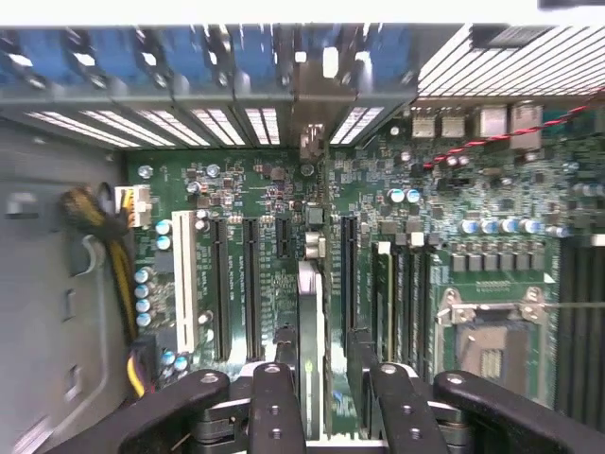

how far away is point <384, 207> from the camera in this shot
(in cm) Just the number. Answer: 23.6
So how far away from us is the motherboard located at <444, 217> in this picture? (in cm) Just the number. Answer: 23.8
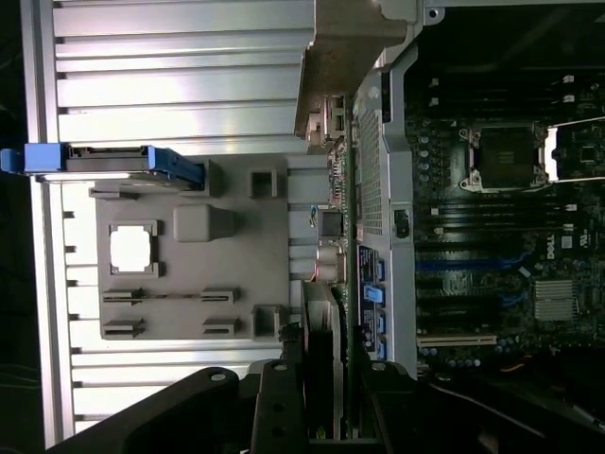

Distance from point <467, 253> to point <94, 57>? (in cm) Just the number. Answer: 47.6
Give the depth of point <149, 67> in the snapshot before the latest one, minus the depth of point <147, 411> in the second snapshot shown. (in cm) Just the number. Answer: 3.1
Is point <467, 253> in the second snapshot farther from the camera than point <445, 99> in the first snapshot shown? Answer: yes
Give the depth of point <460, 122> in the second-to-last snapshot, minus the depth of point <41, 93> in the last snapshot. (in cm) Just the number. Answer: -20.5
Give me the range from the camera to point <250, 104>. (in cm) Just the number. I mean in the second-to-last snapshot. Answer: 13.1
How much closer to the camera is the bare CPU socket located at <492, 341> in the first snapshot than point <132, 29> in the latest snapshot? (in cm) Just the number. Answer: 17.8
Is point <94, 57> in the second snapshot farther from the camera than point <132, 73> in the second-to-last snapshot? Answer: yes
